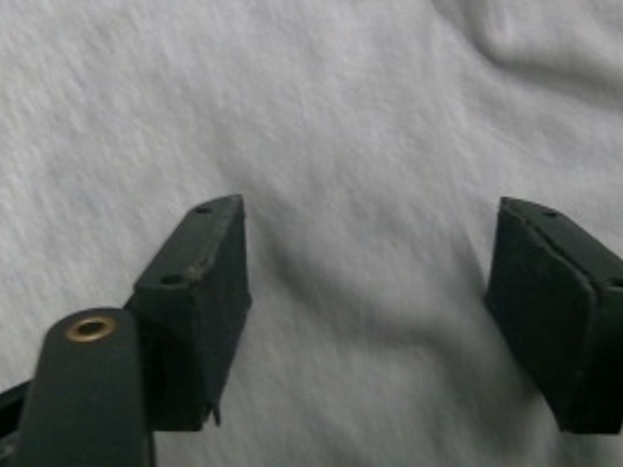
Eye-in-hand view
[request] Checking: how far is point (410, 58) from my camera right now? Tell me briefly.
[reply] That's 15.3 cm.
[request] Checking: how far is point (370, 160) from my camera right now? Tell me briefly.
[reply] That's 12.4 cm.
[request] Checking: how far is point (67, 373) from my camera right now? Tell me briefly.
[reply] That's 6.1 cm.
